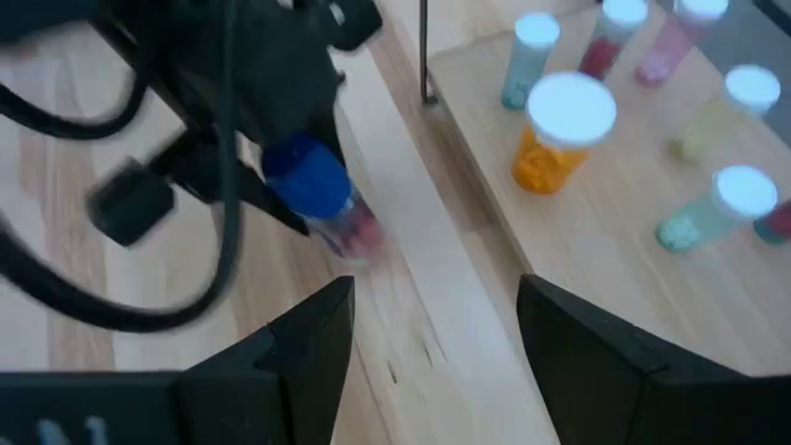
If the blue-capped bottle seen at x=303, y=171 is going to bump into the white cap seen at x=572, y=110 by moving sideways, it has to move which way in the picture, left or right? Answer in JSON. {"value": "right"}
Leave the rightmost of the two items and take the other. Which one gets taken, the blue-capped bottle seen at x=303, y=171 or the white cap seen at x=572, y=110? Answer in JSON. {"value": "the blue-capped bottle"}
